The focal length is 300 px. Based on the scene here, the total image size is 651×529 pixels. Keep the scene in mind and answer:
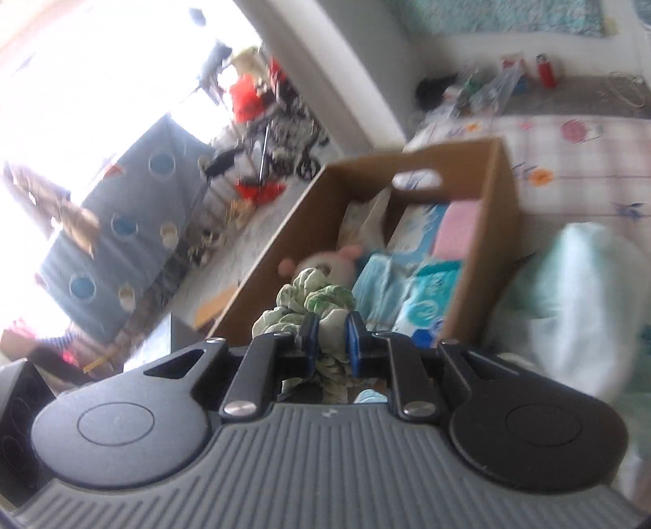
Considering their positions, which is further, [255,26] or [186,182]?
[186,182]

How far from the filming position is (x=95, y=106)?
1.75 metres

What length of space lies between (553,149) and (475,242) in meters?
0.33

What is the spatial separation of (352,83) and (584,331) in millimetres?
1697

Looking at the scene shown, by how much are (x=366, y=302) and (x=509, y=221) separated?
0.643 feet

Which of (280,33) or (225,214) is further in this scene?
(225,214)

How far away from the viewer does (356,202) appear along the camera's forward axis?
0.51m

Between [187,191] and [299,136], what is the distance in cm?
106.4

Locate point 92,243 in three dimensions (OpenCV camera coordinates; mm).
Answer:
(-1396, -25, 1392)

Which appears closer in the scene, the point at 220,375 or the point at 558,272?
the point at 220,375

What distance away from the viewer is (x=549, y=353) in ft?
0.50

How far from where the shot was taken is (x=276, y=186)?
7.238 ft

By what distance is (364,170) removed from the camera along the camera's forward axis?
462 millimetres

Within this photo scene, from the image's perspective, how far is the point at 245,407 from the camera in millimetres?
56

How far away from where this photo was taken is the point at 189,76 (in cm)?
204.1

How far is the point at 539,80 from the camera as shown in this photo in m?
1.26

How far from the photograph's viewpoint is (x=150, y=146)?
2.07 m

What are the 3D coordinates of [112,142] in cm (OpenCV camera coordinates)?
(-177.2, -86.4, 190.7)

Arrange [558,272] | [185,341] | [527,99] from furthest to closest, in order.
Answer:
[527,99] → [185,341] → [558,272]

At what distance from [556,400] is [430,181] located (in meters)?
0.39

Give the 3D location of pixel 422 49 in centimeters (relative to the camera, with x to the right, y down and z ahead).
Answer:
(60.6, -129.1, 160.4)

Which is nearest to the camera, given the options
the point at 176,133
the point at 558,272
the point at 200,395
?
the point at 200,395

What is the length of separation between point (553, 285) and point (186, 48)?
303.4 cm
